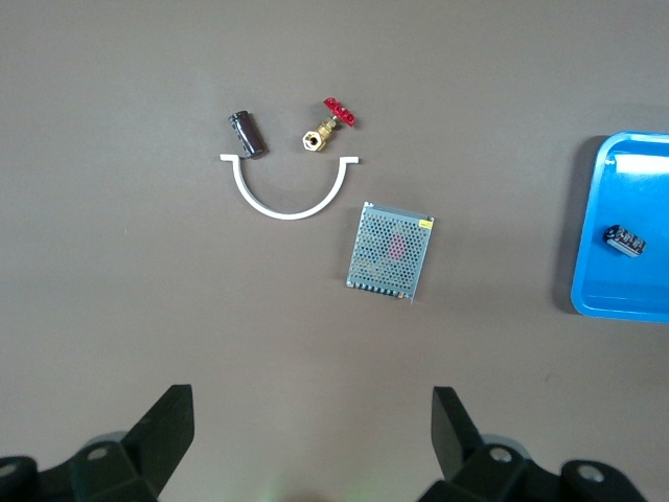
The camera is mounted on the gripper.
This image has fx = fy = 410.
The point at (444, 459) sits 131 mm from the camera.
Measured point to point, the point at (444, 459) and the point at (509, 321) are 552 mm apart.
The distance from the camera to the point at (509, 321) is 630 mm.
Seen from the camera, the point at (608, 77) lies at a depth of 561 mm.
